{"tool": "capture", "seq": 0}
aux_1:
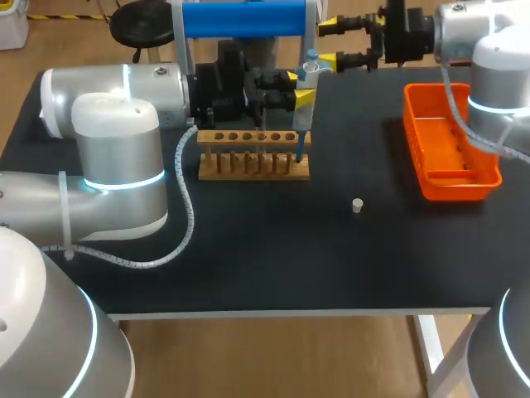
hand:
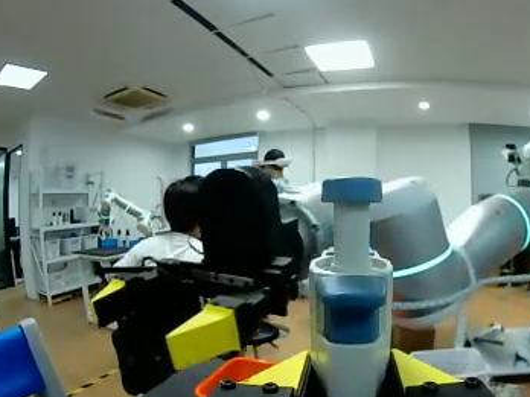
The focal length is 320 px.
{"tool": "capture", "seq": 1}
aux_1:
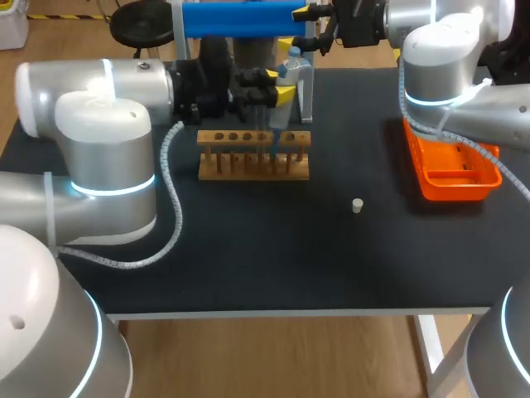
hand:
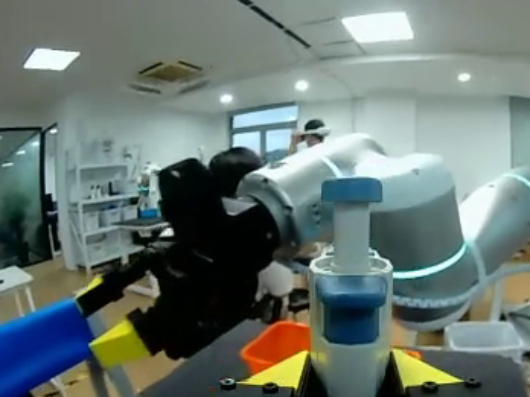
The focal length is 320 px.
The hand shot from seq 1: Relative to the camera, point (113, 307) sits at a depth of 2.82 m.
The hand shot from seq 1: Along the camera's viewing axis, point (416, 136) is 4.68 m out.
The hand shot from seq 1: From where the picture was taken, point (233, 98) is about 5.42 m away.
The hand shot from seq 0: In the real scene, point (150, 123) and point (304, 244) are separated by 5.14 m, point to point.
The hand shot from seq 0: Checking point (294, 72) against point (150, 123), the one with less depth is point (294, 72).
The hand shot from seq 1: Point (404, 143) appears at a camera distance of 4.67 m.
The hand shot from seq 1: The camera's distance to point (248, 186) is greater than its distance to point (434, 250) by 0.06 m.
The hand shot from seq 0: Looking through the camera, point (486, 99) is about 3.30 m away.
